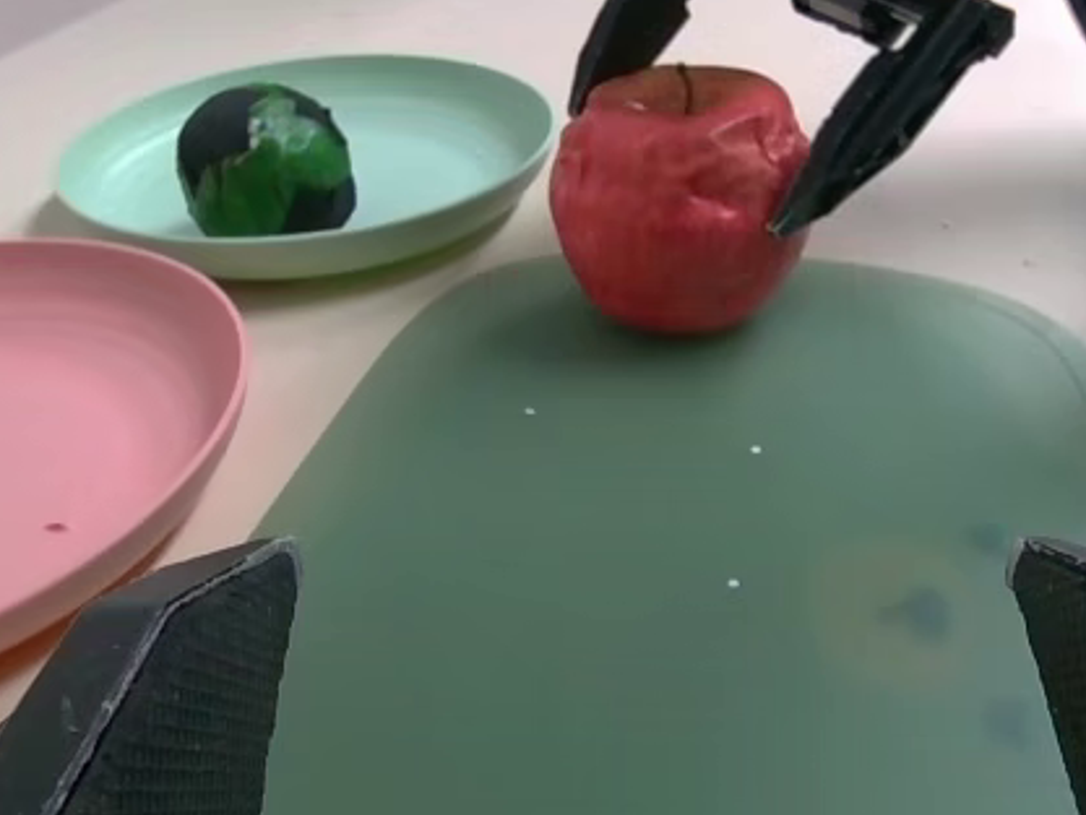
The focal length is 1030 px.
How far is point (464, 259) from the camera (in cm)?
36.5
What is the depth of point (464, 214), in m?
0.356
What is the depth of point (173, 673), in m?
0.072
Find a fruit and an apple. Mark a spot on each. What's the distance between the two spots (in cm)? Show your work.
Fruit: at (261, 149), depth: about 33.2 cm
Apple: at (678, 162), depth: about 26.2 cm
Gap in the image plane: about 13.0 cm
Depth gap = 33.2 - 26.2 = 7.0 cm
Total distance = sqrt(gap in the image plane^2 + depth gap^2) = sqrt(13.0^2 + 7.0^2) = 14.8 cm
